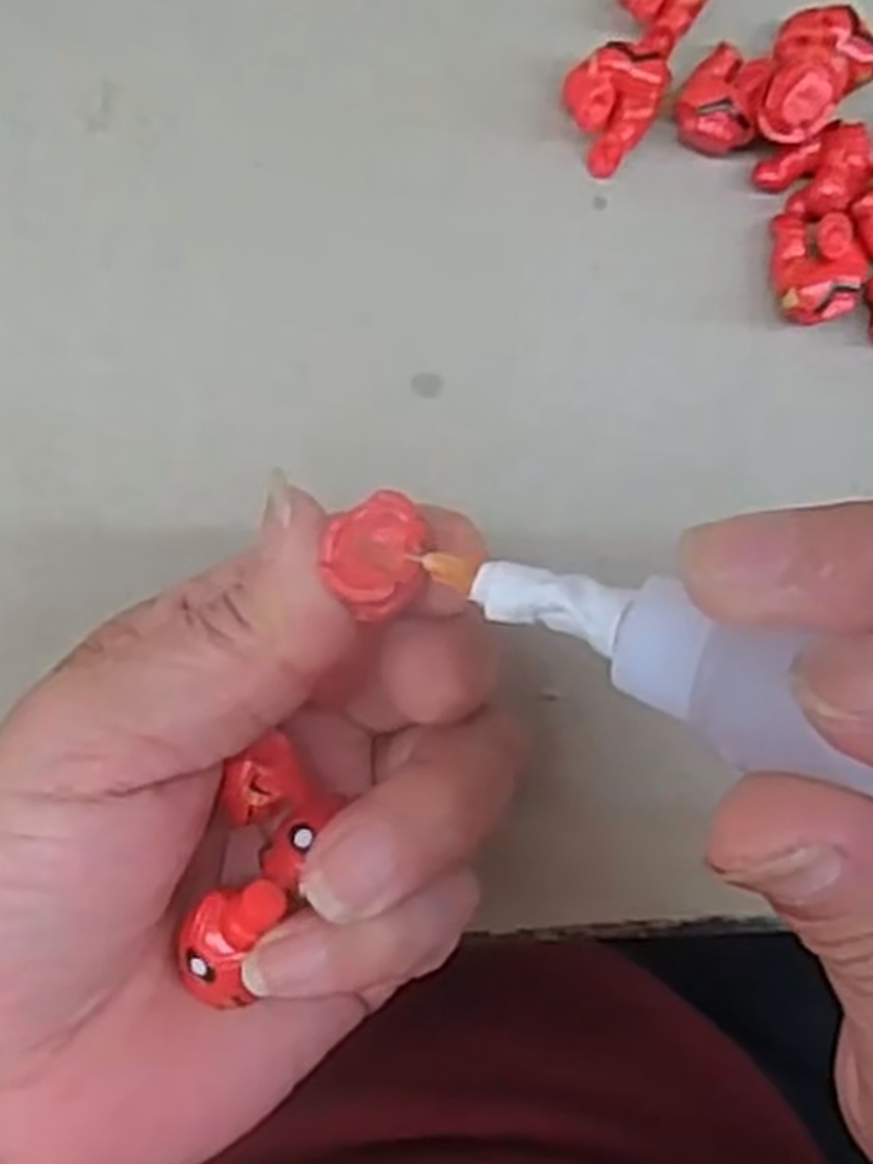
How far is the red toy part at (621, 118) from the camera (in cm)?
25.5
